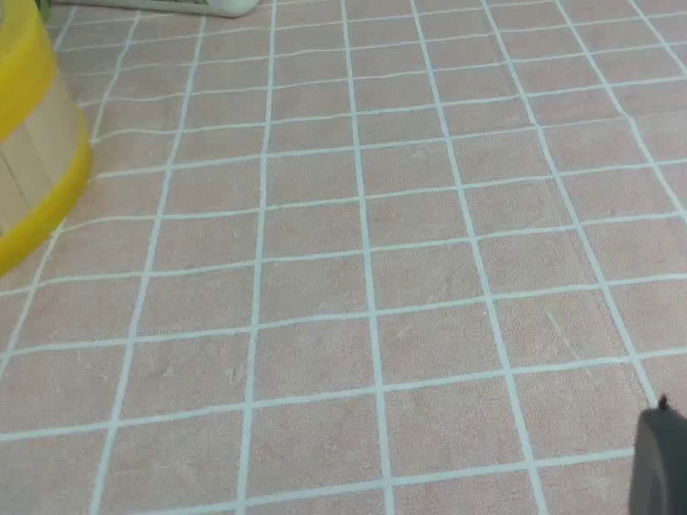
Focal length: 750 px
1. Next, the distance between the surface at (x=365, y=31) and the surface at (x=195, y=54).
Somewhere around 110 millimetres.
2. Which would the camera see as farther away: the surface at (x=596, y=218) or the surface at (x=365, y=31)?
The surface at (x=365, y=31), by depth.
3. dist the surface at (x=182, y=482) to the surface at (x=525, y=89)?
Just about 285 millimetres.
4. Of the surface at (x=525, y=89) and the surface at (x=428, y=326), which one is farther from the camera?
I think the surface at (x=525, y=89).
